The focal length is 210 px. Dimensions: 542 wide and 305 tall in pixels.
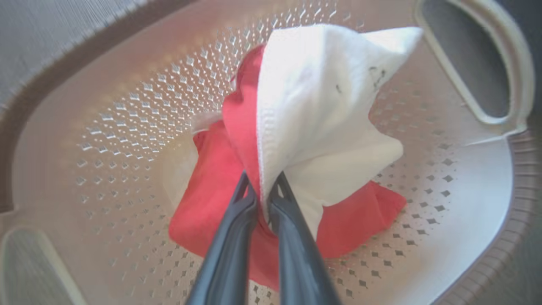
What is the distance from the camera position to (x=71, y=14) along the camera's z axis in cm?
26.7

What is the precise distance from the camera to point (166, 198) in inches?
9.65

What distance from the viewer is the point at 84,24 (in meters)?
0.267

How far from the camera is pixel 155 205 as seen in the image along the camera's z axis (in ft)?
0.775

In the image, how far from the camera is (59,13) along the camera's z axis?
0.266 m
